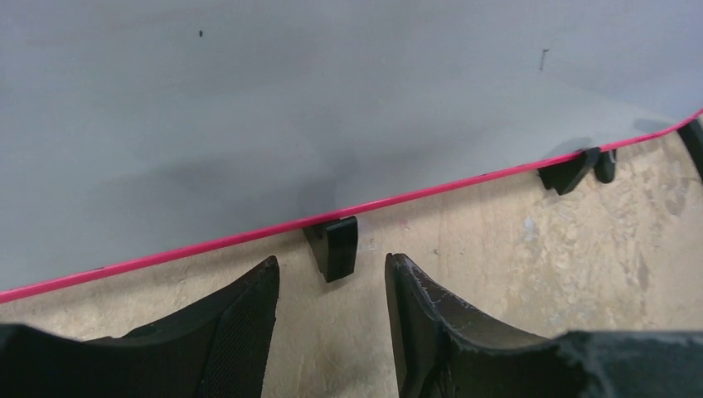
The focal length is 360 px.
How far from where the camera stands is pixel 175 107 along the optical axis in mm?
85

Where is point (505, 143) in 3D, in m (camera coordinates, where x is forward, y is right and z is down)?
(0.159, 0.066, -0.026)

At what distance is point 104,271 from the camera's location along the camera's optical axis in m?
0.12

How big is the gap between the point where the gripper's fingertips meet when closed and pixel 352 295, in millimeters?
26

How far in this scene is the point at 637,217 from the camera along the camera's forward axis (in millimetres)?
243

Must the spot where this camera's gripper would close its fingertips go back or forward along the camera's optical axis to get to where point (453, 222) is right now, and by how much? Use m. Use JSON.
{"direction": "forward", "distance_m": 0.044}

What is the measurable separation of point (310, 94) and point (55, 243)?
86 millimetres

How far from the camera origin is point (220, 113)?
0.09 meters

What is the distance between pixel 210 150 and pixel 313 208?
51 millimetres

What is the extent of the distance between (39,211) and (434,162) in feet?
0.43

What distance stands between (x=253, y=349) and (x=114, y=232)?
0.06 m

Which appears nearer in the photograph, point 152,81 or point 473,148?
point 152,81

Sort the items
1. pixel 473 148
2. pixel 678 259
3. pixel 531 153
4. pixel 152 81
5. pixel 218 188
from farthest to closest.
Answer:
pixel 678 259 > pixel 531 153 > pixel 473 148 > pixel 218 188 > pixel 152 81

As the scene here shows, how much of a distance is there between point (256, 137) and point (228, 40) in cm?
2.9

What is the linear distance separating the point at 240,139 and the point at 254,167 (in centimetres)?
1.2

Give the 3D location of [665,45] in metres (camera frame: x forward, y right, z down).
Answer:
(0.147, 0.128, -0.065)

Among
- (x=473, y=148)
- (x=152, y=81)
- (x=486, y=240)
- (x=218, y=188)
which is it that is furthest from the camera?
(x=486, y=240)

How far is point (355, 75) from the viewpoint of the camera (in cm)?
9.8

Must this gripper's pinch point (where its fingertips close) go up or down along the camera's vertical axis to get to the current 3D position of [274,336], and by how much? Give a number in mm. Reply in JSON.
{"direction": "down", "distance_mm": 32}

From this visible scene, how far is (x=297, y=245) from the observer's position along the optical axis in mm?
161

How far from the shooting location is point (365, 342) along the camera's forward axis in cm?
16.2

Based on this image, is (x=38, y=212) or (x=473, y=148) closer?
(x=38, y=212)

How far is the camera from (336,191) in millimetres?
136

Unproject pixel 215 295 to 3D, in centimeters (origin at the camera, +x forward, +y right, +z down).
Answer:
(10.2, -4.1, 2.7)

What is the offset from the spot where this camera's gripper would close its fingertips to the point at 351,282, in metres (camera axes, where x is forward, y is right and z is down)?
(0.018, 0.006, 0.013)

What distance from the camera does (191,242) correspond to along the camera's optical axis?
0.413ft
